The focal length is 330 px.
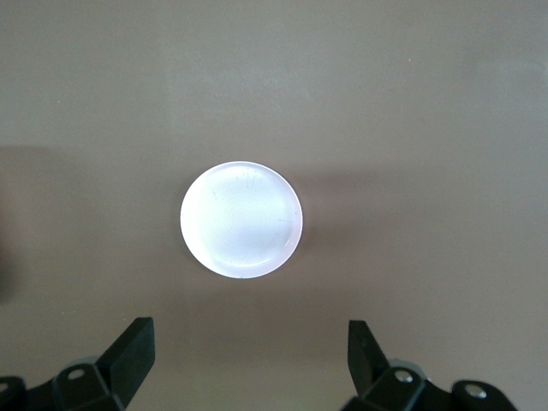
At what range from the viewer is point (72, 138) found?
487 millimetres

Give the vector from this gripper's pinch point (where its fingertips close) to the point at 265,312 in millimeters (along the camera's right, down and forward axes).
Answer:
(-8, 119, 393)

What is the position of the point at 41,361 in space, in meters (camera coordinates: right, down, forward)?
(-0.411, 0.271, 0.575)

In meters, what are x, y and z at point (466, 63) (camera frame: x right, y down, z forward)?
(0.272, -0.205, 0.469)

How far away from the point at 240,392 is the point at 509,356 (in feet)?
1.58

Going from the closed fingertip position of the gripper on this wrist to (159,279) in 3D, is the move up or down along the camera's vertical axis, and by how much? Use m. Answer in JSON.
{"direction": "down", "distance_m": 0.059}

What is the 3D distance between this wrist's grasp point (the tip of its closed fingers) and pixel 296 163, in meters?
0.36

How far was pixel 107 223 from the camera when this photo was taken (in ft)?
1.70

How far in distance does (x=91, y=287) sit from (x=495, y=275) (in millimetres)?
670

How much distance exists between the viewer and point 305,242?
20.81 inches

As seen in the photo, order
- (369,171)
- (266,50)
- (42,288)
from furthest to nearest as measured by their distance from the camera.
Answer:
(42,288)
(369,171)
(266,50)

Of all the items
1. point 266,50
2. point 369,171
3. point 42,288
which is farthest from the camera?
point 42,288

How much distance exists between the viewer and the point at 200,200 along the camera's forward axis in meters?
0.50

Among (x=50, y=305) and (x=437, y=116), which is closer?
(x=437, y=116)

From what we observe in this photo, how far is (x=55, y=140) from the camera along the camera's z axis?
1.597 ft

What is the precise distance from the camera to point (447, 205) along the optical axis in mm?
517

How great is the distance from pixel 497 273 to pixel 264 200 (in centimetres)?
40.6

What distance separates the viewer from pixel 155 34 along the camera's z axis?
0.46 m

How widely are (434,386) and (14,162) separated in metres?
0.60

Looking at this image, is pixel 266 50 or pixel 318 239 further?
pixel 318 239

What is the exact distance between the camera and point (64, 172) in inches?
19.62

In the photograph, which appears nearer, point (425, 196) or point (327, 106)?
point (327, 106)

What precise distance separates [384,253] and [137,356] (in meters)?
0.46

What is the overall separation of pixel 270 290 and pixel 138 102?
353 mm

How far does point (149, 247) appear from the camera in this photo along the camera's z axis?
52.8 cm

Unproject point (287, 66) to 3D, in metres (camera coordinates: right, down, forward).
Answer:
(0.016, -0.199, 0.467)

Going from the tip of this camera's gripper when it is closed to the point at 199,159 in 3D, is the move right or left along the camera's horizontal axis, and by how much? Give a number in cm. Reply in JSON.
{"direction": "left", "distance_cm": 10.3}
